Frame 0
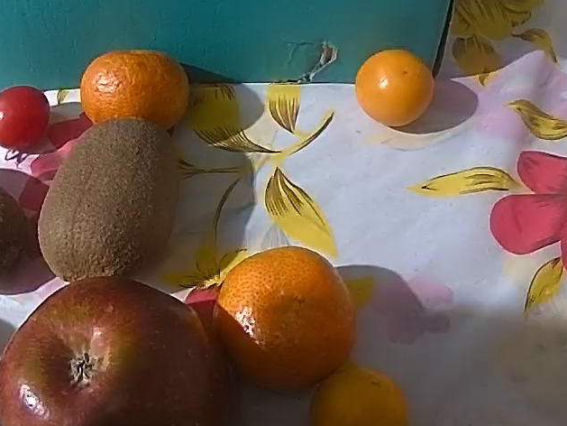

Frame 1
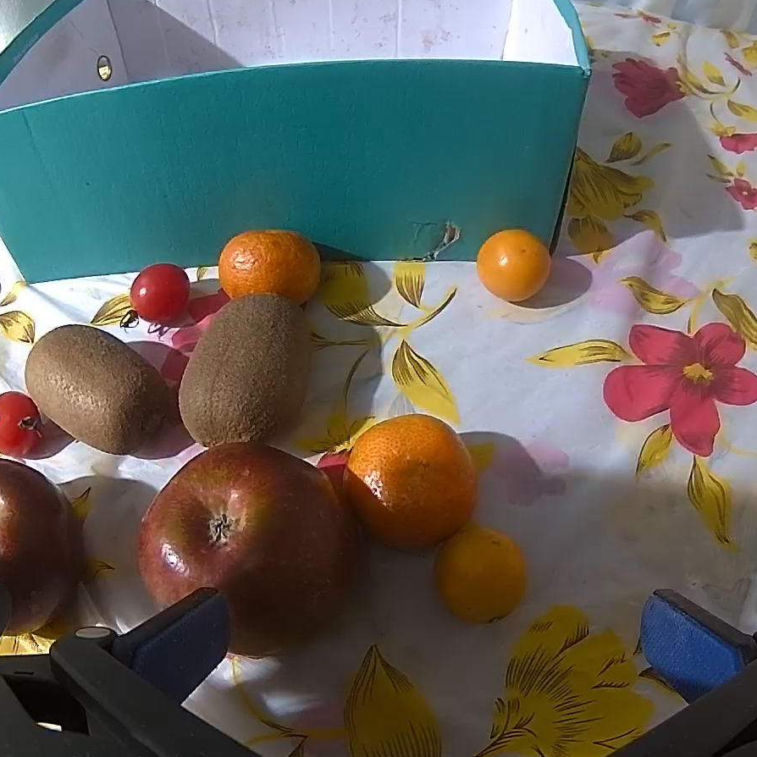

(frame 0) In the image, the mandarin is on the right.
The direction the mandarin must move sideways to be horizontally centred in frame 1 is left.
